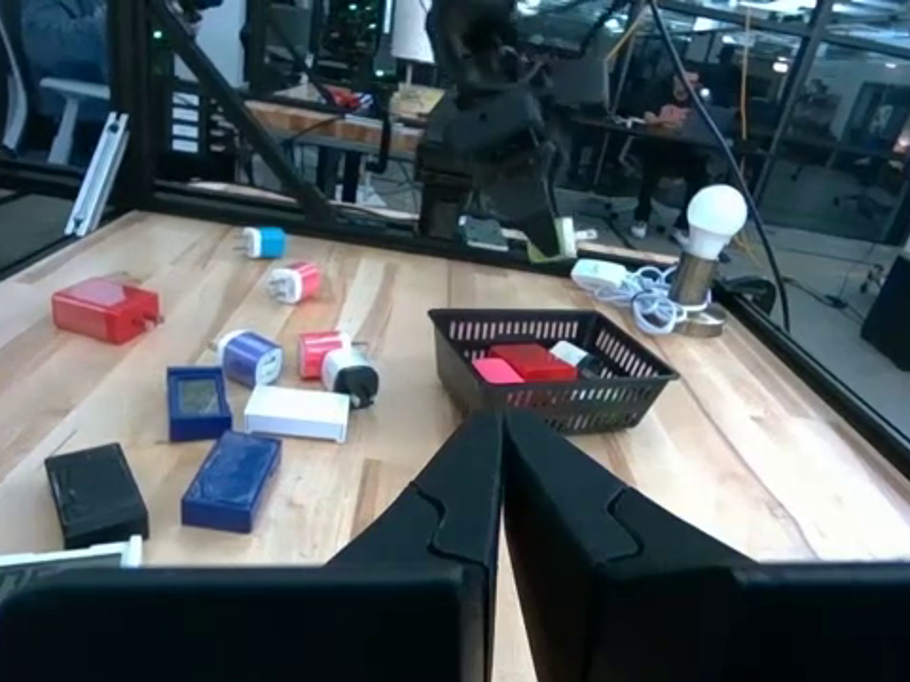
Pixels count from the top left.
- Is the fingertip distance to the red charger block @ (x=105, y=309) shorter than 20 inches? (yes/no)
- Yes
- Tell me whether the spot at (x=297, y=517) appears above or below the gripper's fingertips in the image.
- Below
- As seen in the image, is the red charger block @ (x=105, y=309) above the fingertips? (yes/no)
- Yes
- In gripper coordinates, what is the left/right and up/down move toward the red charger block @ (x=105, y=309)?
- 10.3 inches left and 3.0 inches down
